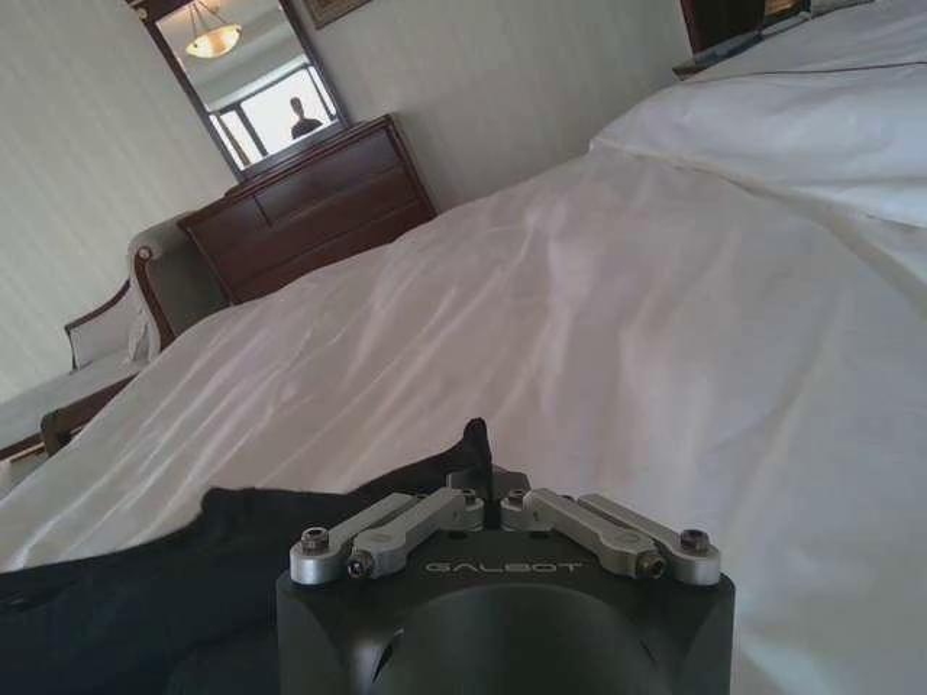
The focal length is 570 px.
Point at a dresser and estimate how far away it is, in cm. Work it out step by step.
Location: (349, 194)
Edge pixels: (210, 265), (412, 164)
Size in the image = sqrt((412 - 210)^2 + (265 - 164)^2) = 226 px
Real size ≈ 111.5 cm
Depth = focal length * real size / size in the image = 570 * 111.5 / 226 = 281.2 cm
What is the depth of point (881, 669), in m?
0.21
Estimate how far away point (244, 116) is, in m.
2.94
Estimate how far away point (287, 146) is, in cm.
301.5
